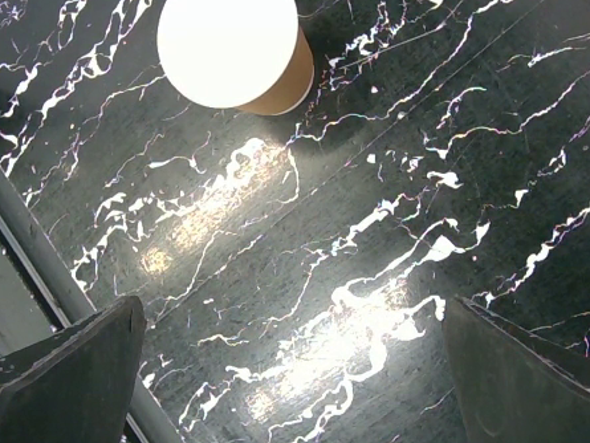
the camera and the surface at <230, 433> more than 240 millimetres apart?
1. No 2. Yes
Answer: 2
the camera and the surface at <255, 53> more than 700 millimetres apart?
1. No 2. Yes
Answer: 1
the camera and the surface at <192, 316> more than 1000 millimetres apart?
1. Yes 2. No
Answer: 2
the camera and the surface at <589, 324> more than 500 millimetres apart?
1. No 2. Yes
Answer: 1
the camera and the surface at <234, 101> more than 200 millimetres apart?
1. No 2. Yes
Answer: 2
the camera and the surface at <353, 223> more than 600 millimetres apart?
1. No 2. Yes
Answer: 1
